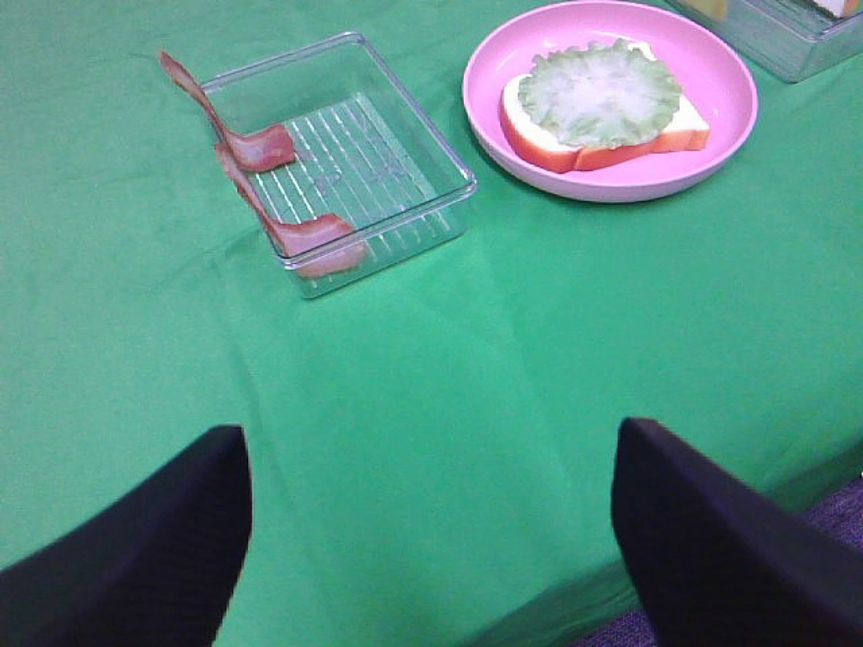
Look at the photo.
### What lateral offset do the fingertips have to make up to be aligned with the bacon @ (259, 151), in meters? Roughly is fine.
0.12 m left

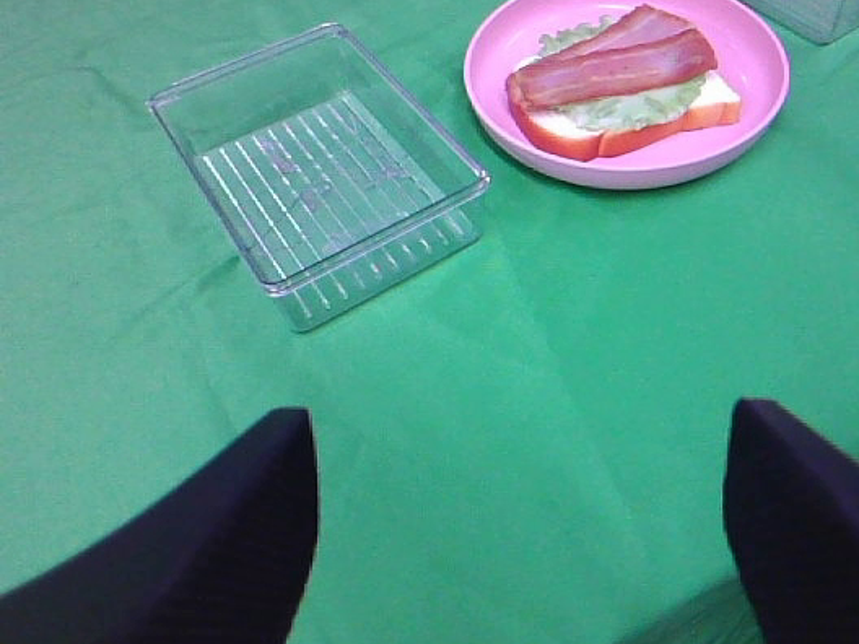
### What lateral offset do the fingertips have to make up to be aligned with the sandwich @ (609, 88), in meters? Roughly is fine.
0.06 m right

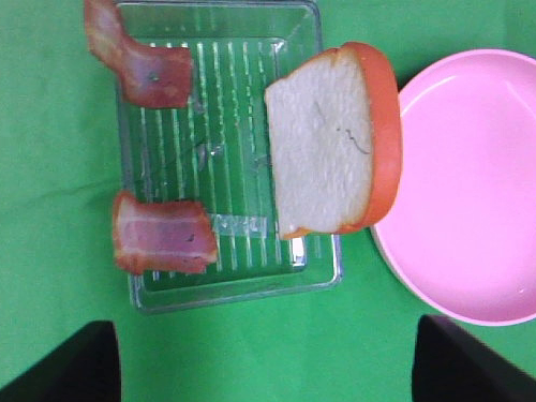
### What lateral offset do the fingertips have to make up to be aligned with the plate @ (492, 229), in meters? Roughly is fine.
0.19 m right

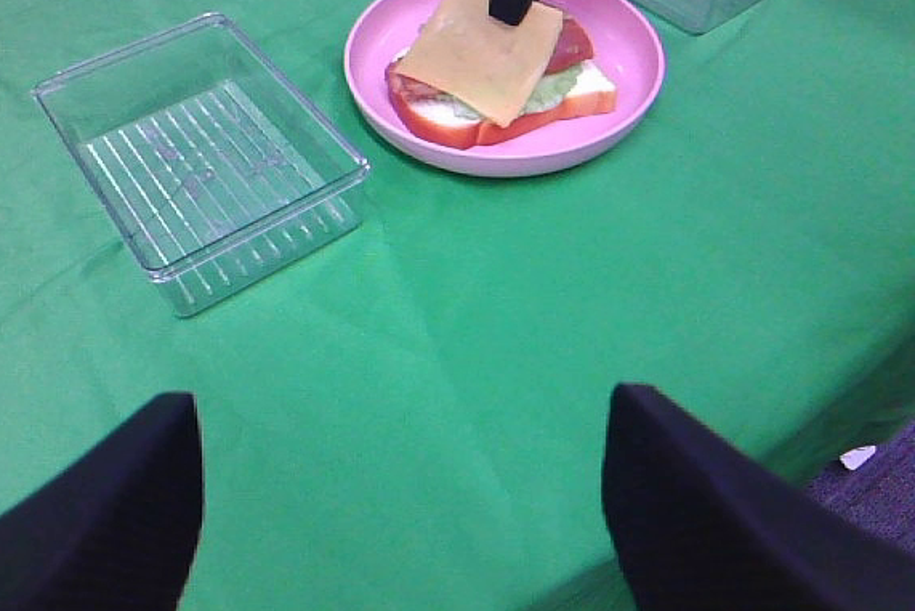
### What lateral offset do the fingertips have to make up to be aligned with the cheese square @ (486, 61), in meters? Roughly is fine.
0.06 m right

